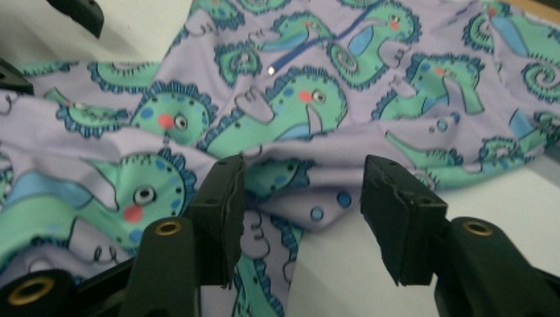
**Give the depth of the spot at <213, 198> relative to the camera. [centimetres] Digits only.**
7.2

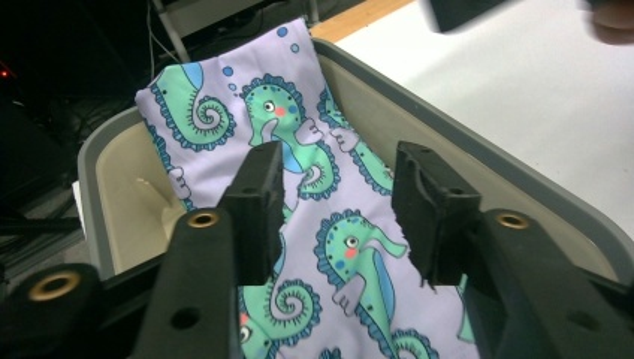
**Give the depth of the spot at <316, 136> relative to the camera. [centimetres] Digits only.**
25.9

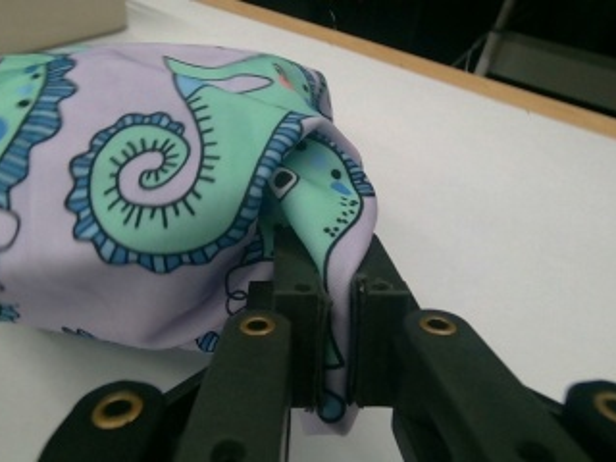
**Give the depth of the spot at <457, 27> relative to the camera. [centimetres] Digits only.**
156.8

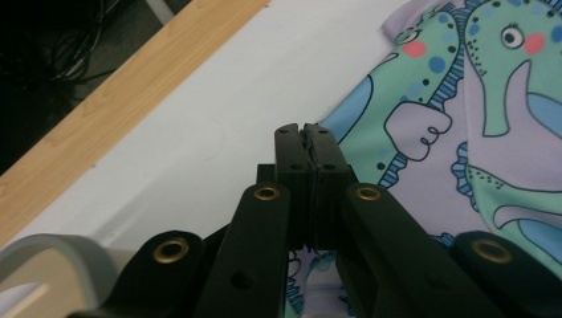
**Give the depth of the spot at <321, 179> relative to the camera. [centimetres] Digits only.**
8.5

